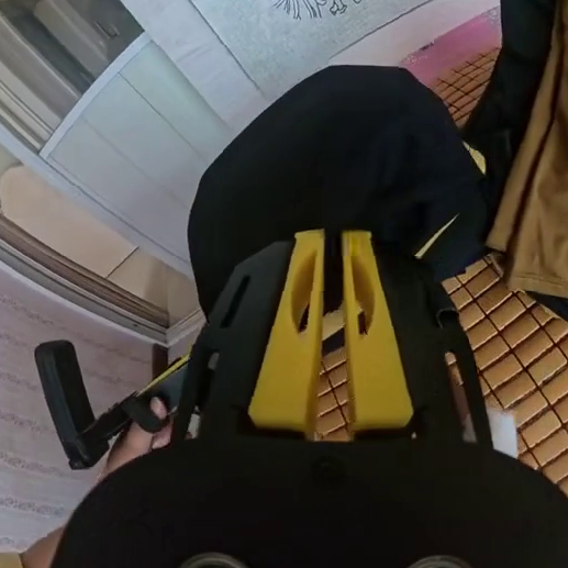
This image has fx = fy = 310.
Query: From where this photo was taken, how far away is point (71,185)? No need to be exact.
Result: The distance from the camera to point (71,185) is 31 in.
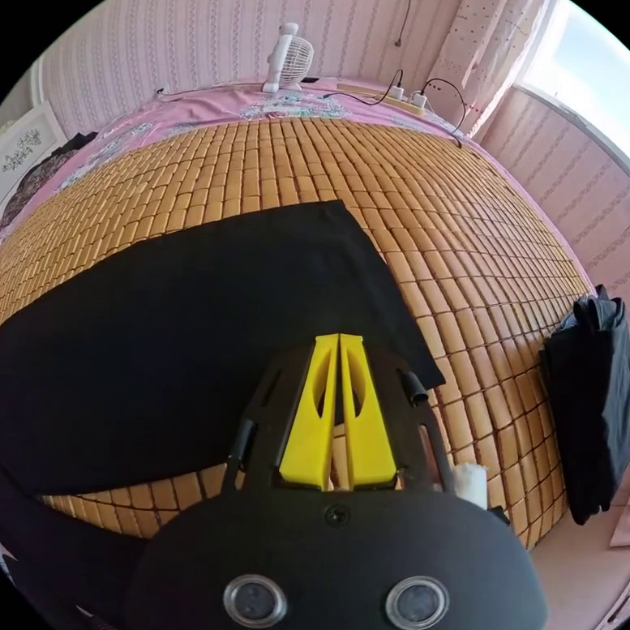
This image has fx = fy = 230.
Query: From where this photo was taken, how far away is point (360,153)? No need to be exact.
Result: The distance from the camera to point (360,153) is 14 in.
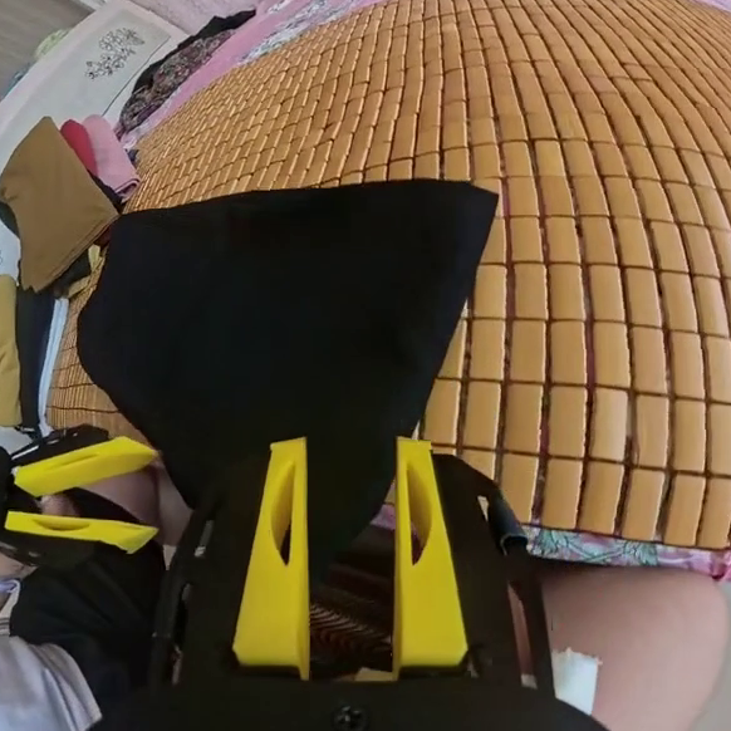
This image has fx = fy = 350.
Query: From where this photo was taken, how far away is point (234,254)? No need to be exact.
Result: The distance from the camera to point (234,254) is 12 in.
